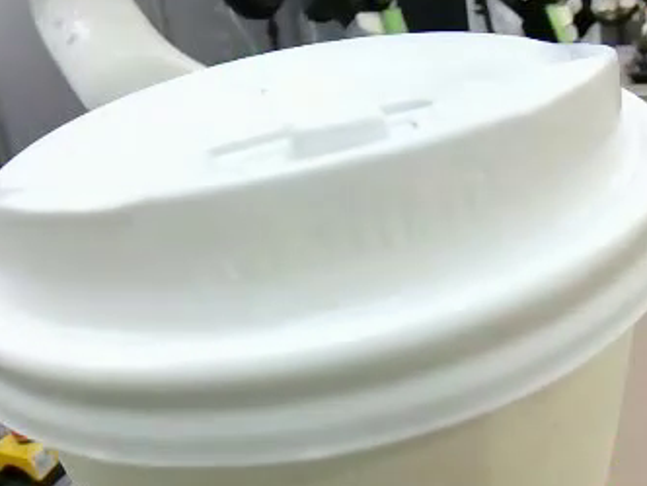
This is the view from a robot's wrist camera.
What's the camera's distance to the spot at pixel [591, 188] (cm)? 6.1cm or so.
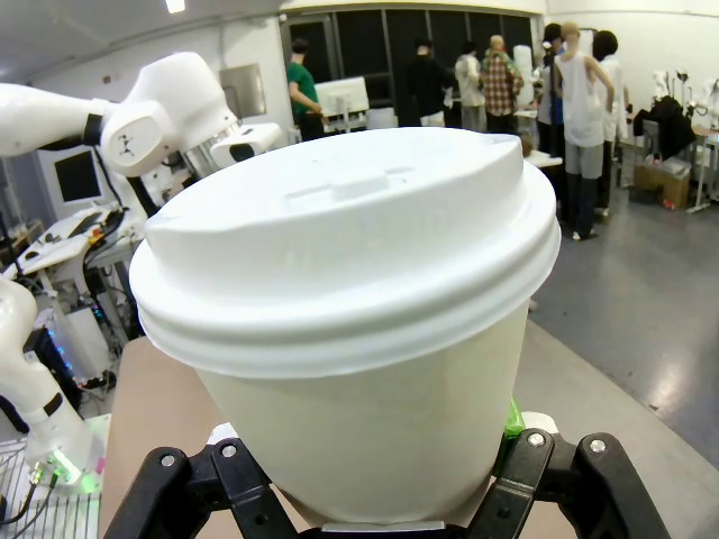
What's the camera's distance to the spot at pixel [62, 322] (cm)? 190.4cm or so.
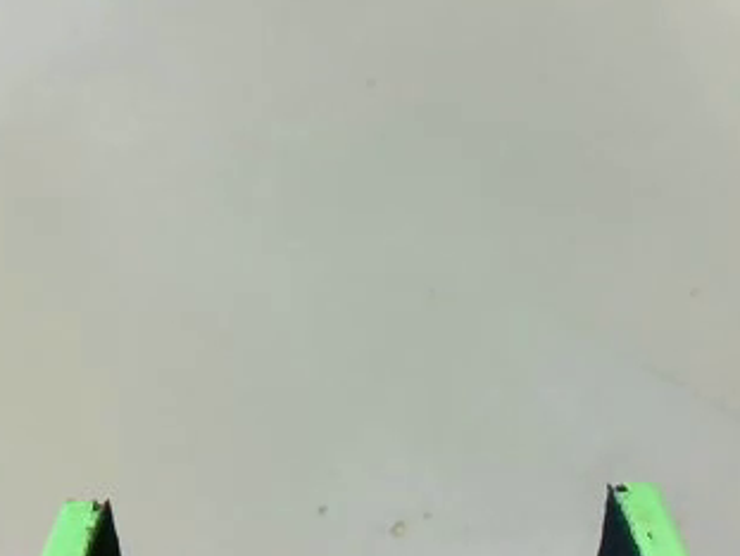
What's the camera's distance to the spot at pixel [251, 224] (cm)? 34.8cm or so.
